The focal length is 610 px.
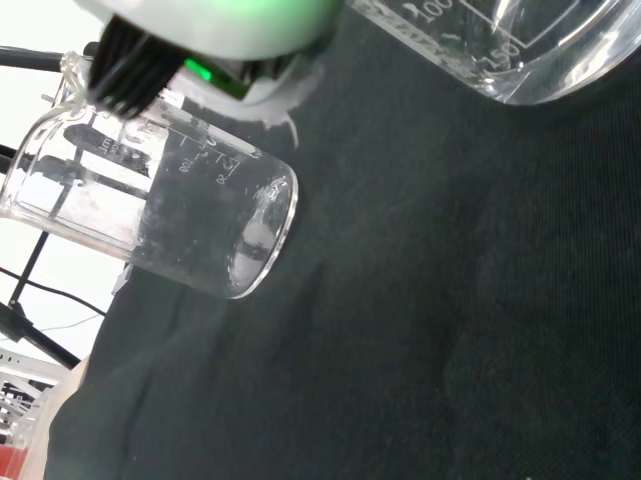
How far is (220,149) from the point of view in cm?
23.9

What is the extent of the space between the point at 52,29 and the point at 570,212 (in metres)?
1.057

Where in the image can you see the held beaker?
[521, 50]

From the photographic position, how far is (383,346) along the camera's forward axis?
15.1cm

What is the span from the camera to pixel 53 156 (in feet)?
0.676

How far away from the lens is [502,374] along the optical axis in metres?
0.114

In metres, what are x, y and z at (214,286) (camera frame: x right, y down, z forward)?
(-0.044, 0.019, 0.249)

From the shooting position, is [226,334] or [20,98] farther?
[20,98]

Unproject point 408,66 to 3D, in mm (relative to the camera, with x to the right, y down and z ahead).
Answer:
(28, -59, 206)

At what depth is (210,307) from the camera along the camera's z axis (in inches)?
11.22

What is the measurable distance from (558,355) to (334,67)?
196 mm

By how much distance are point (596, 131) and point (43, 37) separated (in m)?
1.064

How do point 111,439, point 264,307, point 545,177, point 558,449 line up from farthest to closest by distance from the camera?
point 111,439 > point 264,307 > point 545,177 > point 558,449

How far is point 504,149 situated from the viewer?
142 mm

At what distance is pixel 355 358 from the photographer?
0.525ft

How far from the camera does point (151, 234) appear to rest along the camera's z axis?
0.229 meters

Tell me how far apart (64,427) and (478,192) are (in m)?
0.435

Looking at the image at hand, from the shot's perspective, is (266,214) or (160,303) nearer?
(266,214)

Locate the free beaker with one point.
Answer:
(166, 216)
